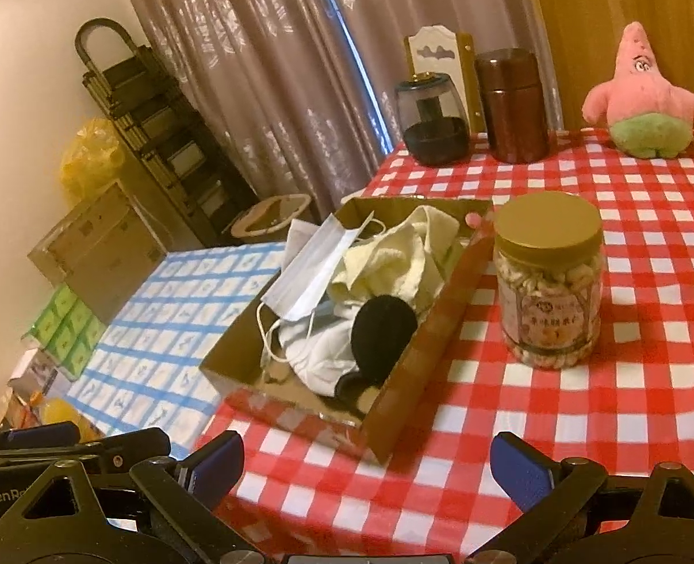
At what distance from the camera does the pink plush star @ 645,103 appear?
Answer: 513 mm
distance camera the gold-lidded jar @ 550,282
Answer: 312 mm
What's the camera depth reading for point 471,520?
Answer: 275 mm
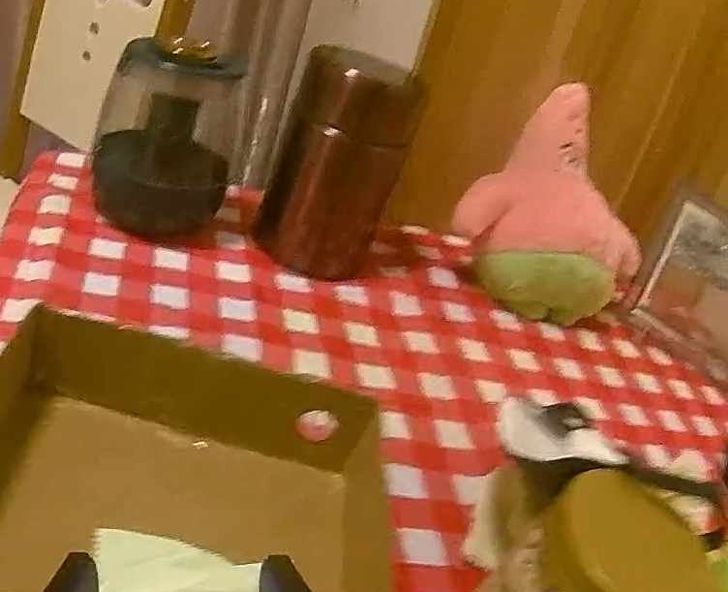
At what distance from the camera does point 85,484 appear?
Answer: 365 mm
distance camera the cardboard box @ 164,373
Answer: 407 mm
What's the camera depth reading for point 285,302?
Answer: 600 mm
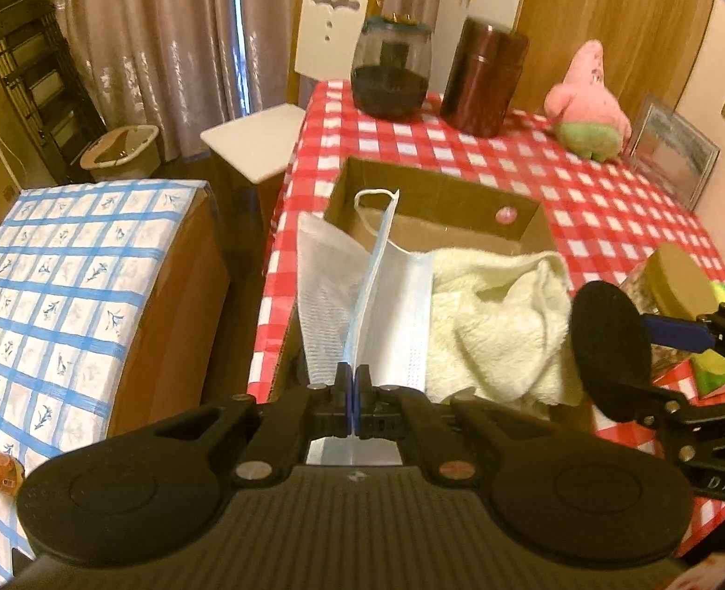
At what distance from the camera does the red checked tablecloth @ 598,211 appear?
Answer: 434 mm
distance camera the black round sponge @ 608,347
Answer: 149 mm
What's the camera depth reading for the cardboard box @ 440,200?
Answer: 346 mm
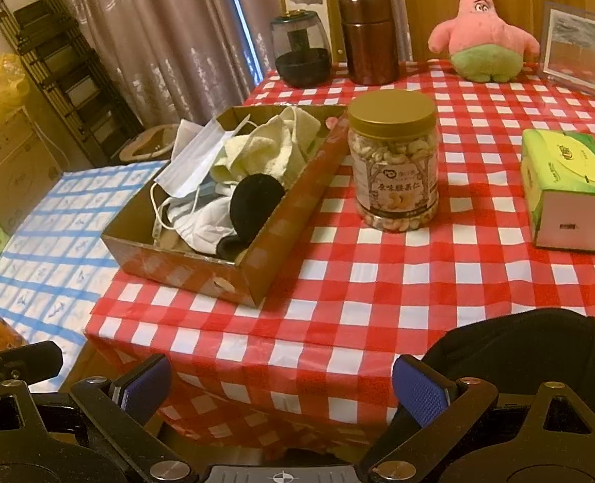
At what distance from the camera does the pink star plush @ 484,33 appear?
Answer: 599 mm
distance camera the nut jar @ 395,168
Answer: 375 mm
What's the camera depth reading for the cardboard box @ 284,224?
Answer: 413 mm
